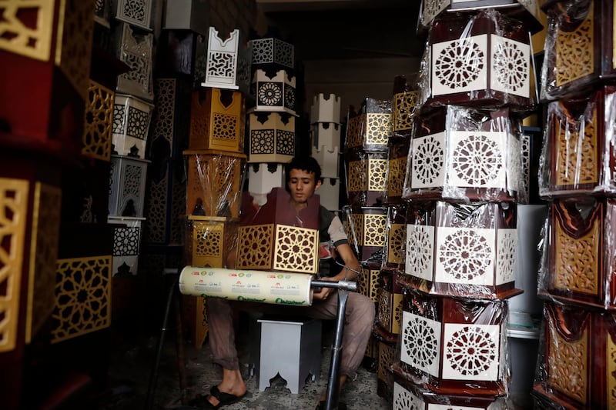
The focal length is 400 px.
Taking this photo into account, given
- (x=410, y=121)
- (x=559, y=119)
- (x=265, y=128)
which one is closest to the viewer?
(x=559, y=119)

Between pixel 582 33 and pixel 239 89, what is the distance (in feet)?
6.89

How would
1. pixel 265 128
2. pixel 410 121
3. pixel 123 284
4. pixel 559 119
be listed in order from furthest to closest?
pixel 265 128
pixel 123 284
pixel 410 121
pixel 559 119

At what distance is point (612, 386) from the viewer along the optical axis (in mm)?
1284

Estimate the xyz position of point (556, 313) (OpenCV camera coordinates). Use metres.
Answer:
(0.94, 0.41, 1.52)

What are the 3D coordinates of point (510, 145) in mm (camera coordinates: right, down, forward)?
(778, -230, 1546)

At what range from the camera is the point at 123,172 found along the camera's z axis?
2.55 m

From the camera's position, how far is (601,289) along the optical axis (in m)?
1.32

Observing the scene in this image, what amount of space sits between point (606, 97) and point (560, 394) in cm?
105

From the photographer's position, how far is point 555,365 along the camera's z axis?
4.93 ft

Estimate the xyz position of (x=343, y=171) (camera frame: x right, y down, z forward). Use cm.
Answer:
(37, -36, 430)

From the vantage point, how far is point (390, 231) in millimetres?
2205

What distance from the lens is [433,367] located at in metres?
1.56

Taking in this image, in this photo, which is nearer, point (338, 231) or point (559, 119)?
point (559, 119)

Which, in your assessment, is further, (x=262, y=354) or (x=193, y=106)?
(x=193, y=106)

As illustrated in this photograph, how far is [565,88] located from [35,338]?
1.72m

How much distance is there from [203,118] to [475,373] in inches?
89.9

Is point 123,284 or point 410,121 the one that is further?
point 123,284

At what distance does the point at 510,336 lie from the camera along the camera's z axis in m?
1.83

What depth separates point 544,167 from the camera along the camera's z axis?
156cm

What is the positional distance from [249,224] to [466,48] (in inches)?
45.0

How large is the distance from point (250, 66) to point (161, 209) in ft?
4.20

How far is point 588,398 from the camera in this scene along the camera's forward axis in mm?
1337
